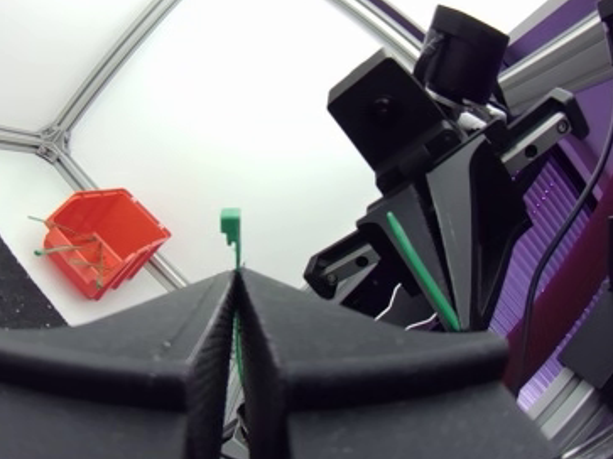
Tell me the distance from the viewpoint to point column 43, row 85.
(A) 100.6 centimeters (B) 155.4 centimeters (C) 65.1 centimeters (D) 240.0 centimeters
C
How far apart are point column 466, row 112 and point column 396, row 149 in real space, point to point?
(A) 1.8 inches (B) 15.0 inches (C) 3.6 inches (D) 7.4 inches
C
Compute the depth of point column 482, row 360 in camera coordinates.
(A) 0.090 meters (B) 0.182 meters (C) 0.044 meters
C
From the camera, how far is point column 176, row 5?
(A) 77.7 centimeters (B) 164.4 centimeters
A
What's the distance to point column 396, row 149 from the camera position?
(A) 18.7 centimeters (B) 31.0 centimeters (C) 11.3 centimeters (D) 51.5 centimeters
A
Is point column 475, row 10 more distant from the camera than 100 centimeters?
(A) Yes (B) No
B
